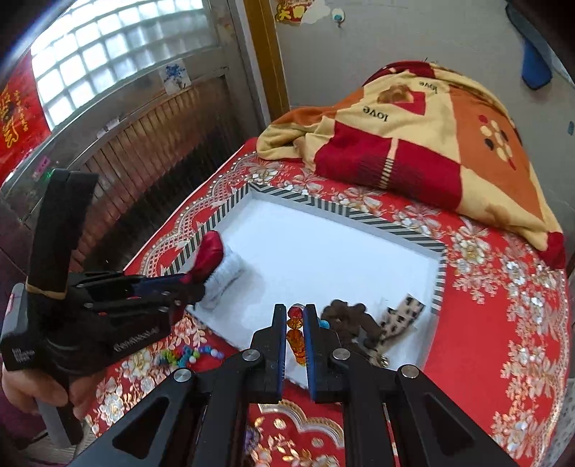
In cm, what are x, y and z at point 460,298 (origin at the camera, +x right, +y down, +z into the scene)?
(23.0, 5.9, 23.0)

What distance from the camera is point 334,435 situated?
170 millimetres

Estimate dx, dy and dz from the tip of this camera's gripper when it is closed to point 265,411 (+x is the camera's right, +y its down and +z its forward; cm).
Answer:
(-2.7, 13.2, 6.5)

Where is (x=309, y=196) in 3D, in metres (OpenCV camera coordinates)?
(0.029, -0.086, 0.319)

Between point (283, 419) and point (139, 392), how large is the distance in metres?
0.20

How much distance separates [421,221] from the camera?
31.1 centimetres

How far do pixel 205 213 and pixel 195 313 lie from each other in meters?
0.20

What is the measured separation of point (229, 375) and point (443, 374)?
0.817 ft

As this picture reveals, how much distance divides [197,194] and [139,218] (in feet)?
0.56

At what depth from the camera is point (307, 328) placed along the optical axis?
101mm

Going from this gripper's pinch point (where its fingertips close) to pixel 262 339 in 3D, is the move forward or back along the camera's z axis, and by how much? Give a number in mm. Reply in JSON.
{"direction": "back", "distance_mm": 36}

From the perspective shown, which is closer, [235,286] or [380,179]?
[235,286]

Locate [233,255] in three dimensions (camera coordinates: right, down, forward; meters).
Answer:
(-0.071, 0.002, 0.279)

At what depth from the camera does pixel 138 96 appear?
0.30 m

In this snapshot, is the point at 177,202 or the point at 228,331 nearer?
the point at 228,331

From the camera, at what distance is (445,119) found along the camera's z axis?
316mm

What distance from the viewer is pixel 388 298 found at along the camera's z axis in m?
0.25

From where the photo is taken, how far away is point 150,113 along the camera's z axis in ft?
1.14

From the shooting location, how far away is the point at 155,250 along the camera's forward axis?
35.6 centimetres

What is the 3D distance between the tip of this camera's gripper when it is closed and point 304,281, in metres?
0.15

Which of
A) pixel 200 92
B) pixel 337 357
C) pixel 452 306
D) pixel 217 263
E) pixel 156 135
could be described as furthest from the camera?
pixel 200 92

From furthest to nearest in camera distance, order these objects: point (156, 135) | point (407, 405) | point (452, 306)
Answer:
point (156, 135) > point (452, 306) > point (407, 405)

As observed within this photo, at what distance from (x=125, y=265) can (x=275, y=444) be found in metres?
0.50

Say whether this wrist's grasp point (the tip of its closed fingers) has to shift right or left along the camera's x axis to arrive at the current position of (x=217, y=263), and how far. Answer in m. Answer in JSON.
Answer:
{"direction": "left", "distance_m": 0.064}

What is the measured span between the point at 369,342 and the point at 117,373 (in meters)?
0.36

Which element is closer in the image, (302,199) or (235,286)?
(235,286)

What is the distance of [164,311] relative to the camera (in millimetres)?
120
